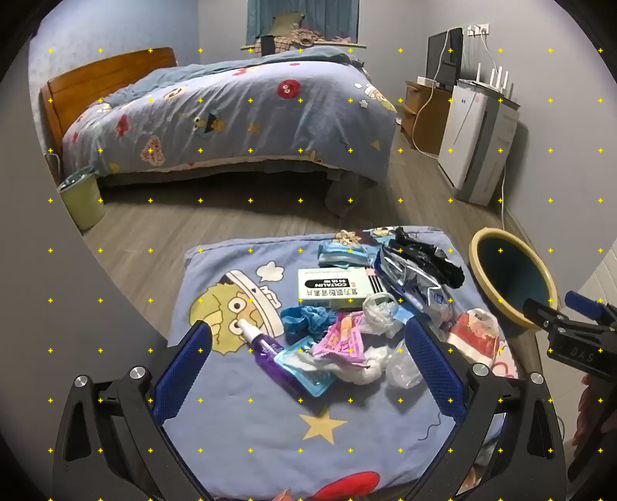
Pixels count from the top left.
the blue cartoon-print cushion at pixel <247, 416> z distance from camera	23.0 cm
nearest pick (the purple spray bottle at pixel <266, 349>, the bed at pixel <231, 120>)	The purple spray bottle
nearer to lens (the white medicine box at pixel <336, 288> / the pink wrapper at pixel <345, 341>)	The pink wrapper
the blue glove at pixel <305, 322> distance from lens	29.5 cm
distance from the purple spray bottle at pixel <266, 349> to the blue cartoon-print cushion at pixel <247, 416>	9.2 cm
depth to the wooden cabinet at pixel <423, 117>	129.0 cm
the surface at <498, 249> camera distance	44.2 cm
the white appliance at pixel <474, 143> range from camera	80.3 cm
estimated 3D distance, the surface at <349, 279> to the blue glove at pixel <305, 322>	9.9 cm
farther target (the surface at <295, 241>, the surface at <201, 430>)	The surface at <295, 241>
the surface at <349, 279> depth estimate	35.0 cm
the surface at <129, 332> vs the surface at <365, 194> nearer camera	The surface at <129, 332>
